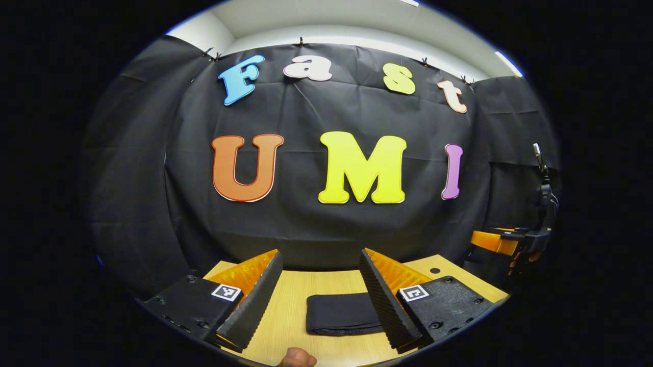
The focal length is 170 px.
I want to know how far the surface at (238, 267) is from the camera. A rough figure will do. Write numbers in words. Answer: Nine centimetres.
is the surface at (284, 283) closer than 100 centimetres to the camera
Reply YES or NO. Answer: YES.
distance camera the surface at (346, 307)
A rough figure will do. Write numbers in words. Answer: Thirty-nine centimetres.
Which is farther out, the surface at (277, 103) or the surface at (396, 270)? Answer: The surface at (277, 103).
